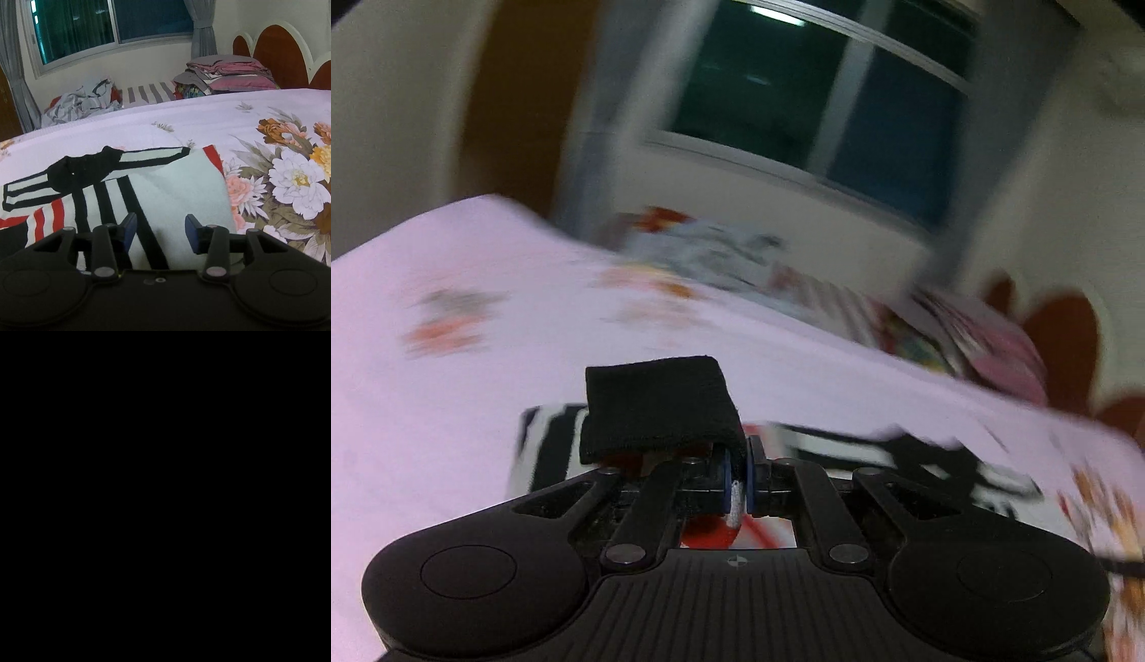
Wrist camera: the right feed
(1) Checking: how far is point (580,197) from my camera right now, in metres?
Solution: 1.608 m
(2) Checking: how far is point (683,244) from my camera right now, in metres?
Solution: 1.235 m
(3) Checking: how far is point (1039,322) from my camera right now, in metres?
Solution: 1.368 m
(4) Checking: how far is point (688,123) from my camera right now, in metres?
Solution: 1.642 m
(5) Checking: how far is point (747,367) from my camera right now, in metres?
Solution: 0.397 m
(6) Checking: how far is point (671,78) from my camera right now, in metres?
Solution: 1.505 m
